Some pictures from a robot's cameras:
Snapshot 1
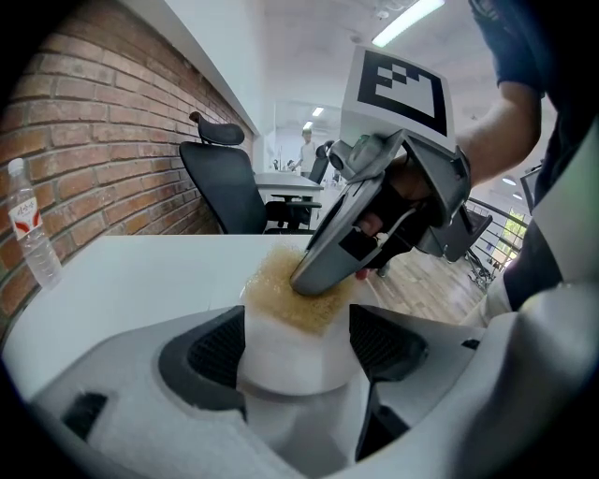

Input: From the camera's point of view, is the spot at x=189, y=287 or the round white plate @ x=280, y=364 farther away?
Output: spot at x=189, y=287
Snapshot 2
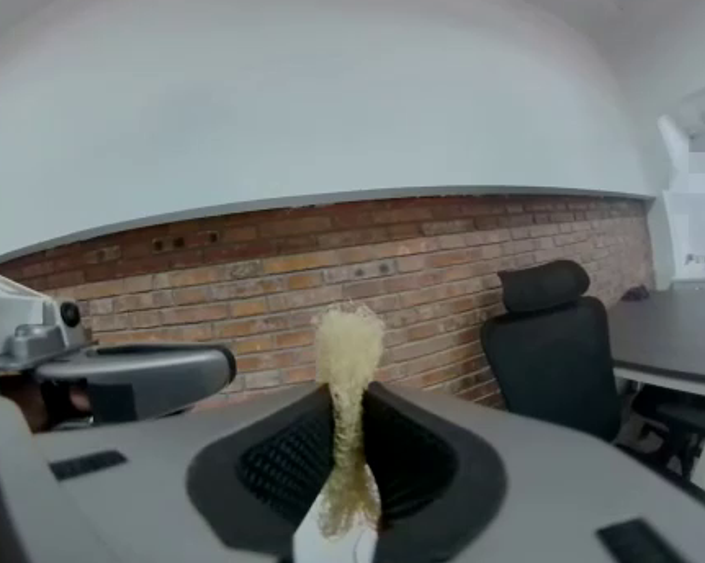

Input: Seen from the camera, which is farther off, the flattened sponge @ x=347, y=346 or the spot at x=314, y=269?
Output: spot at x=314, y=269
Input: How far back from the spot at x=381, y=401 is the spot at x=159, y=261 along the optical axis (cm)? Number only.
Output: 58.2
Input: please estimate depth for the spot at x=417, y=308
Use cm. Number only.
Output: 83.9
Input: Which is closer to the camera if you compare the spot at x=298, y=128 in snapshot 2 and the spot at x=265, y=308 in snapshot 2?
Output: spot at x=298, y=128 in snapshot 2
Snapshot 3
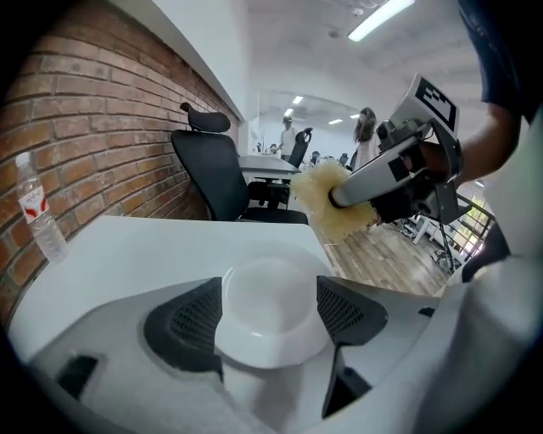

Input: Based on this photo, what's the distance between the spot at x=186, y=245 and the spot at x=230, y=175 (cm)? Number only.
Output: 64.8
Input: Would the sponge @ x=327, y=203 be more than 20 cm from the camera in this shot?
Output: No
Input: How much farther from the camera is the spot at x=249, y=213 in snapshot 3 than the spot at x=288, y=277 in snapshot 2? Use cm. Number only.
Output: 20.0
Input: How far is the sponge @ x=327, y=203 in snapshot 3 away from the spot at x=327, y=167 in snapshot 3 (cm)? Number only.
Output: 4.0
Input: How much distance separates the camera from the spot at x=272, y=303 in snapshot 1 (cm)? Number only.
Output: 12.6
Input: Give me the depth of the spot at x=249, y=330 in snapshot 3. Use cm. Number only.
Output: 9.8
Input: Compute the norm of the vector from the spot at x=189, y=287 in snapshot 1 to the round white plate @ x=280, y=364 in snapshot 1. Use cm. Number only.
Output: 12.5
